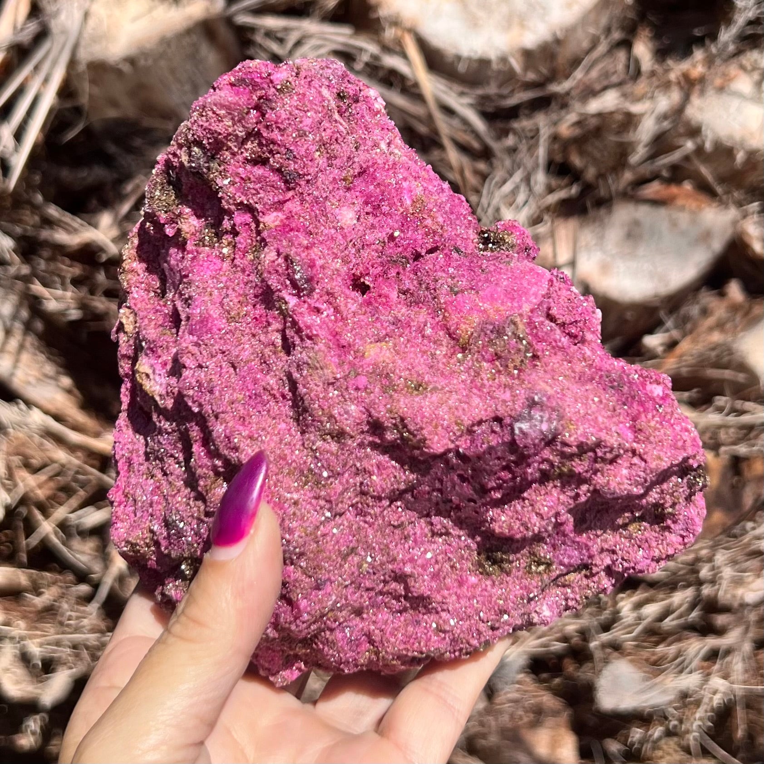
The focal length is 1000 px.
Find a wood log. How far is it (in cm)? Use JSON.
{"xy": [638, 258], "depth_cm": 49.6}
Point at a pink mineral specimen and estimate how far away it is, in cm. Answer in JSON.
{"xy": [377, 390], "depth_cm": 30.1}
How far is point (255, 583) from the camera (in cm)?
29.1
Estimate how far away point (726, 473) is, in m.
0.475
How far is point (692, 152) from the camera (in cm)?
50.7
